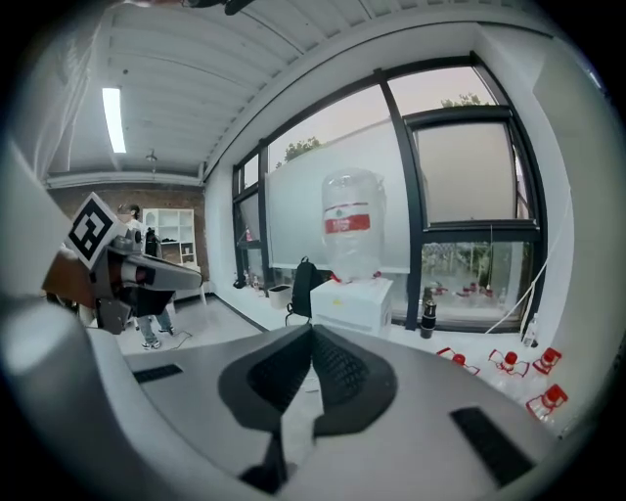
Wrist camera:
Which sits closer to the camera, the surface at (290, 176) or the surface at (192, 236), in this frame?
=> The surface at (290, 176).
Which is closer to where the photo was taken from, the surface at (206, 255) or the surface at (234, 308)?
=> The surface at (234, 308).
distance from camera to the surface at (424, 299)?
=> 3.0 feet.
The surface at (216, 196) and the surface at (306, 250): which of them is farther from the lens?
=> The surface at (216, 196).
